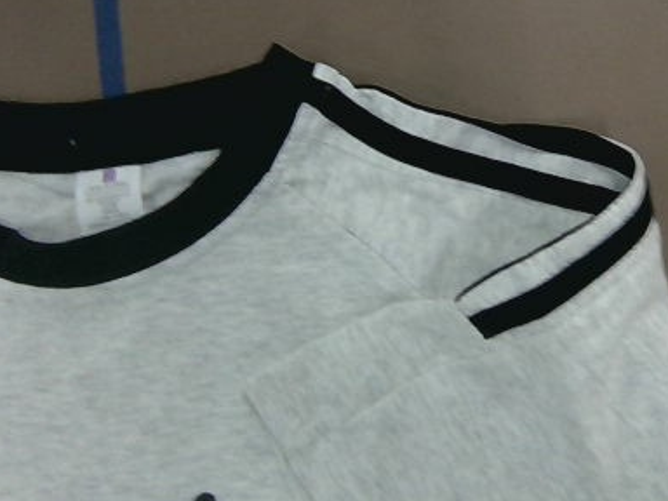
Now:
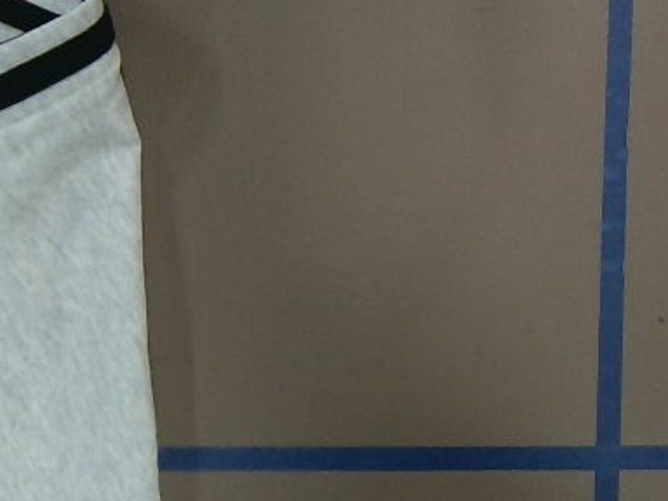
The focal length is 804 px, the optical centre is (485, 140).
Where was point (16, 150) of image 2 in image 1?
[596, 326]
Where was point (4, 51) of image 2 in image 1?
[584, 233]
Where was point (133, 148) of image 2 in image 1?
[667, 302]
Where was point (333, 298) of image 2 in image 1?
out of view
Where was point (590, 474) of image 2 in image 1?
out of view
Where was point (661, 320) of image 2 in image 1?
out of view
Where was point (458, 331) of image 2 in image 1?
out of view
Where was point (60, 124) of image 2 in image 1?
[628, 293]
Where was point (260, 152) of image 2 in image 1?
out of view
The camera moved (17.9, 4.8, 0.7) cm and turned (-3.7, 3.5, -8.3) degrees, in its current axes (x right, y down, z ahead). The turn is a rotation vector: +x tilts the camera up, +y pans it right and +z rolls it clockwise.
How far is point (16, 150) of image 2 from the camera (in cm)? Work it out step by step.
Same point in image 1: (596, 326)
Lens distortion: small
Without the rotation = (596, 326) rotated by (3.7, -3.5, 8.3) degrees = (522, 282)
Disparity in x = 522 - 16 = 506 px
Pixels from centre = 522 - 485 = 37 px
Depth = (focal length · move right - pixels from centre · move ahead) / disparity = (804 · 17.9 - 37 · 0.7) / 506 = (14391.6 - 25.9) / 506 = 14365.7 / 506 = 28.4 cm
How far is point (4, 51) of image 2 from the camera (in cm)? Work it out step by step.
Same point in image 1: (584, 233)
Lens distortion: small
Without the rotation = (584, 233) rotated by (3.7, -3.5, 8.3) degrees = (524, 190)
Disparity in x = 524 - 4 = 520 px
Pixels from centre = 524 - 485 = 39 px
Depth = (focal length · move right - pixels from centre · move ahead) / disparity = (804 · 17.9 - 39 · 0.7) / 520 = (14391.6 - 27.3) / 520 = 14364.3 / 520 = 27.6 cm
